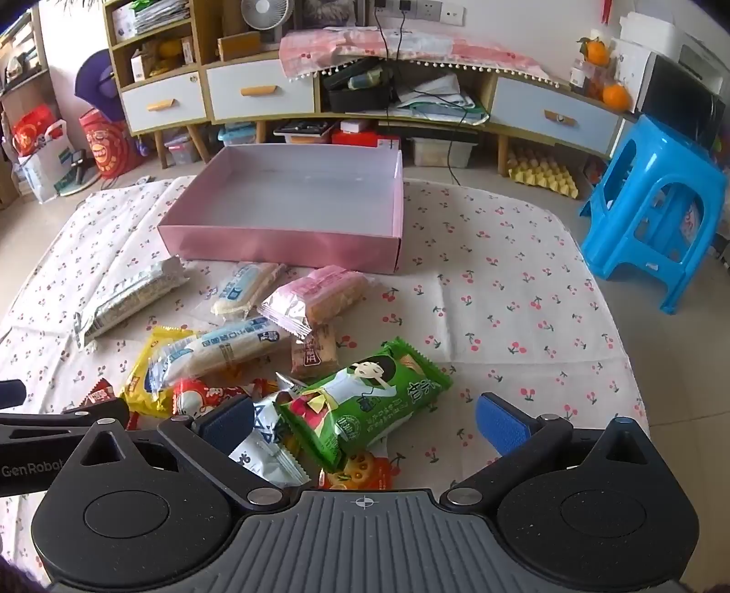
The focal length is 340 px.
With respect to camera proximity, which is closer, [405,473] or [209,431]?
[209,431]

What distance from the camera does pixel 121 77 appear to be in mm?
758

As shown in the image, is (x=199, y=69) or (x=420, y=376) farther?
(x=199, y=69)

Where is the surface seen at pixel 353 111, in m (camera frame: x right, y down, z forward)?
(-0.037, -0.624, 0.913)

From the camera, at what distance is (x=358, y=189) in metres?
0.418

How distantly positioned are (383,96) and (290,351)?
918mm

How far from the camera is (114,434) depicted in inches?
2.62

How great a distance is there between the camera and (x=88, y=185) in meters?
1.103

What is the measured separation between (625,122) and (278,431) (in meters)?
1.288

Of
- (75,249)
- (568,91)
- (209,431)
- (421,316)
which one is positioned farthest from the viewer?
(568,91)

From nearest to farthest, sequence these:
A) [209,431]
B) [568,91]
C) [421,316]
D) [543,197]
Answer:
[209,431] → [421,316] → [568,91] → [543,197]

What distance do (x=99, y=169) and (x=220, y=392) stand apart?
1584 mm

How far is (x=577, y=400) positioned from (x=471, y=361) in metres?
0.104

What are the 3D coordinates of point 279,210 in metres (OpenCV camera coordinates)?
(-0.103, -0.125, 0.386)

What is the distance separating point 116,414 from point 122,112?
141.9 cm

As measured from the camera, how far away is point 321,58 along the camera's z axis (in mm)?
772

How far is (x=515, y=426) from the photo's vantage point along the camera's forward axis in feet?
0.308

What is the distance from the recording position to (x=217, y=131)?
1.043 metres

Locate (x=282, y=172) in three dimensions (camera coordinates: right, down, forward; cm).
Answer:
(-11.8, -20.1, 44.0)

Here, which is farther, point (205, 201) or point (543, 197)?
point (543, 197)

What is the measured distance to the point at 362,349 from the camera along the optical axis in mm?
277

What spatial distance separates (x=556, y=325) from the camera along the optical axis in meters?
0.296

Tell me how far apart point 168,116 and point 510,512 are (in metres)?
1.348
